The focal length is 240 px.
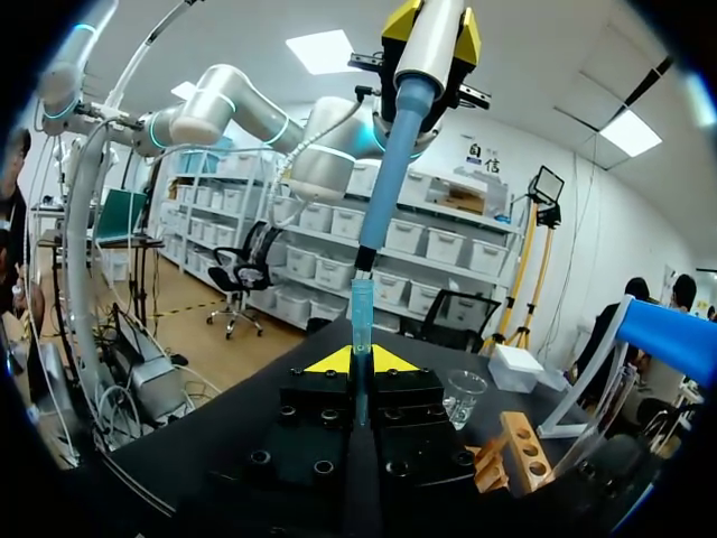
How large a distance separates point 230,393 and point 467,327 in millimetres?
1746

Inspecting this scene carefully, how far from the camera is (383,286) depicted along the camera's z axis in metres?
1.816

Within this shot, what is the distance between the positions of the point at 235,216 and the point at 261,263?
2.806 ft

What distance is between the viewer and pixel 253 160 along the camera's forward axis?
7.118 ft

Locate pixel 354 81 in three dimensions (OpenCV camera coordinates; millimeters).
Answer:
(-92, -1944, 1995)

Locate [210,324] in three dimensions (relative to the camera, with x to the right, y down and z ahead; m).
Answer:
(-1.332, 0.540, 1.696)

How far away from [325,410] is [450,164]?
2.462 metres

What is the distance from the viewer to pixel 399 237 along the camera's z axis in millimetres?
1778

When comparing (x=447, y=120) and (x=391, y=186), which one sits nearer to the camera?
(x=391, y=186)

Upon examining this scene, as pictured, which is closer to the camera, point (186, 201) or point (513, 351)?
point (513, 351)

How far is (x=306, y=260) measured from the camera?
1971 millimetres

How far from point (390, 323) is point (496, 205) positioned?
1512mm

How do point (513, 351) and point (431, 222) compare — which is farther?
point (431, 222)

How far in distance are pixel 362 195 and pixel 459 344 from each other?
135.2 centimetres

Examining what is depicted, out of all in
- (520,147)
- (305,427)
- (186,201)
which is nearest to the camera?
(305,427)

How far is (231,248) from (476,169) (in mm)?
2449

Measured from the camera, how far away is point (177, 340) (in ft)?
4.208

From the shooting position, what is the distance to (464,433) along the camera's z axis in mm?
265

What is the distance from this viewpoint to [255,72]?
190.0 cm

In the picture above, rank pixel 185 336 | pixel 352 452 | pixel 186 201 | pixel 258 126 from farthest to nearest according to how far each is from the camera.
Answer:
1. pixel 186 201
2. pixel 185 336
3. pixel 258 126
4. pixel 352 452

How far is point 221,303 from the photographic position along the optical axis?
7.209 feet

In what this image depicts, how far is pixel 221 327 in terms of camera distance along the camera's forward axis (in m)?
1.718

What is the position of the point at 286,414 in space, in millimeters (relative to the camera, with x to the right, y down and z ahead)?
(-26, 50, 64)
